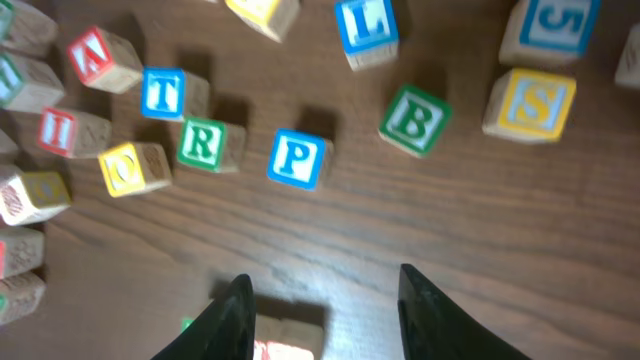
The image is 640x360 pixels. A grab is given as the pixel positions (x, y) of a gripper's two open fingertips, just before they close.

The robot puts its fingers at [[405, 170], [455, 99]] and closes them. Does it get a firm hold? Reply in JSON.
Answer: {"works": true}

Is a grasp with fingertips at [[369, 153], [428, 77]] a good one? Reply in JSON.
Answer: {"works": true}

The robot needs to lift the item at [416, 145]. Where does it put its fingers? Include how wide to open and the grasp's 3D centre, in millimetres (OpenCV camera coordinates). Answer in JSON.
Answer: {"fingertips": [[373, 104], [451, 145]], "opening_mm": 53, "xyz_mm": [57, -32, 196]}

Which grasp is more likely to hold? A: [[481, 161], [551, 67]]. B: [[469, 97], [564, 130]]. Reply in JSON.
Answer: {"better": "B", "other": "blocked"}

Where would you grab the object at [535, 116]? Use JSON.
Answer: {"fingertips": [[469, 101], [568, 121]]}

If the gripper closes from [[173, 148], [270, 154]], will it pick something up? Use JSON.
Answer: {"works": true}

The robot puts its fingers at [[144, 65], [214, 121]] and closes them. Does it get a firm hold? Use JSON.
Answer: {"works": false, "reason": "finger_hits_object"}

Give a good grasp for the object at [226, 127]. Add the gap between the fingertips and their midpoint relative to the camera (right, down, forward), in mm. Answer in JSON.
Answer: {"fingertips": [[182, 171], [249, 103]], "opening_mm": 70, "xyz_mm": [-71, -28, 225]}

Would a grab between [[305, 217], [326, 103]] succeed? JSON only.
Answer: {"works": true}

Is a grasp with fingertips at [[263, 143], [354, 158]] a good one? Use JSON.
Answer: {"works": true}

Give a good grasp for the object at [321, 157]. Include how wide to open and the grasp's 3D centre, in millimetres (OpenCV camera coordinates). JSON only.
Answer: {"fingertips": [[268, 149], [345, 169]], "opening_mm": 54, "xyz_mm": [-7, -12, 212]}

